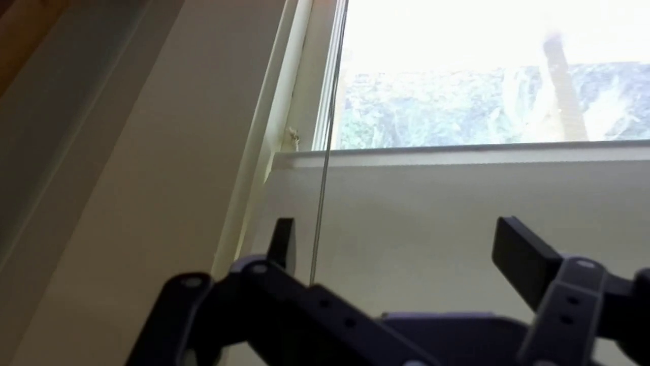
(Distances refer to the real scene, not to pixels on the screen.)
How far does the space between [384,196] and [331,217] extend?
0.050m

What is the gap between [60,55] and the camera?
0.530m

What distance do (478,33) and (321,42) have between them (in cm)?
22.4

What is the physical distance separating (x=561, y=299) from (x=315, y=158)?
0.291 meters

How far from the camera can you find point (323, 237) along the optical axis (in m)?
0.313

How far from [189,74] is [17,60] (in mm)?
156

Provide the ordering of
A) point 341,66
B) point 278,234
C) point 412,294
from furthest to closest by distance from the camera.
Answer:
1. point 341,66
2. point 412,294
3. point 278,234

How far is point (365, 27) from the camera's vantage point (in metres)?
0.549

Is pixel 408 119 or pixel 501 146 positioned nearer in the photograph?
pixel 501 146

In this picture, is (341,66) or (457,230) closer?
(457,230)

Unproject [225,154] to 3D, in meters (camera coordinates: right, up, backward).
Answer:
(-0.098, 0.029, -0.356)

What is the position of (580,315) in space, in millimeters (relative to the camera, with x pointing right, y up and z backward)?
(59, -30, -87)

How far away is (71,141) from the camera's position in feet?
1.412

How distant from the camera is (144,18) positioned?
528 millimetres

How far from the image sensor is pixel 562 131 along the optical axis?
0.423 metres

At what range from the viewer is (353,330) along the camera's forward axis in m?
0.082

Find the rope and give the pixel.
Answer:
(324, 178)

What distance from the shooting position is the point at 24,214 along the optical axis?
38.2 centimetres
